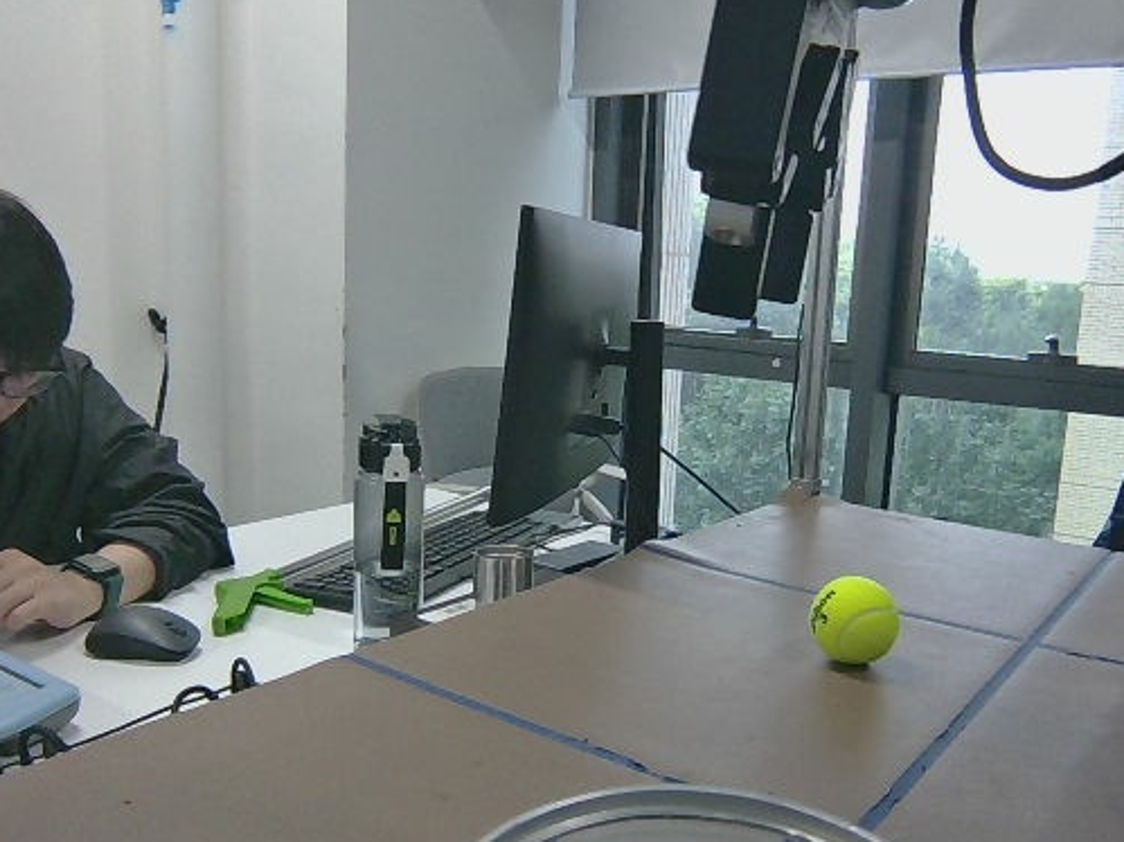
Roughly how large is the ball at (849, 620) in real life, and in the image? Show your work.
Real span ≈ 6.5 cm
Opposite edges: (809, 620), (897, 620)
Span in pixels = 897 - 809 = 88 px
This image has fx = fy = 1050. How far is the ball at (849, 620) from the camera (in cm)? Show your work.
Distance = focal length × real span / span in pixels = 1050 × 6.5 / 88 = 77.6 cm
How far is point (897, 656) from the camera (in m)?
0.836
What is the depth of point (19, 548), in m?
1.209
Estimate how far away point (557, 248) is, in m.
1.081
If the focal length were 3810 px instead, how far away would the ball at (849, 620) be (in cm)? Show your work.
Distance = focal length × real span / span in pixels = 3810 × 6.5 / 88 = 281.4 cm
